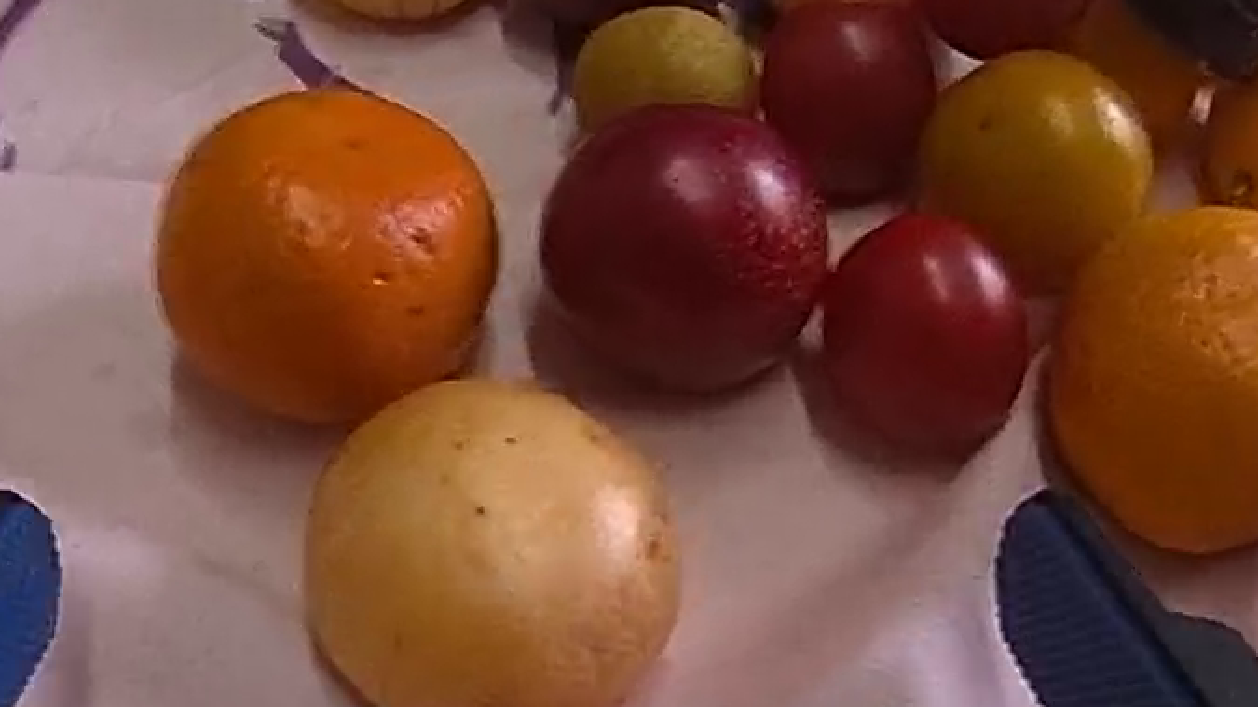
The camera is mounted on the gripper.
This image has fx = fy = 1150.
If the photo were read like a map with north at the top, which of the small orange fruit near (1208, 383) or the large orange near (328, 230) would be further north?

the large orange

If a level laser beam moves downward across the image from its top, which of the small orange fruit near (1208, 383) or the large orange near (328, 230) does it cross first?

the large orange

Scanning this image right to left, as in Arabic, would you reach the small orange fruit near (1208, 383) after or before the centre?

before

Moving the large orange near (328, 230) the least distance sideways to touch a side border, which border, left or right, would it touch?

left

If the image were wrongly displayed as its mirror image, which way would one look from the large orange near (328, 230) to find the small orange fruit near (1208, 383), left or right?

left

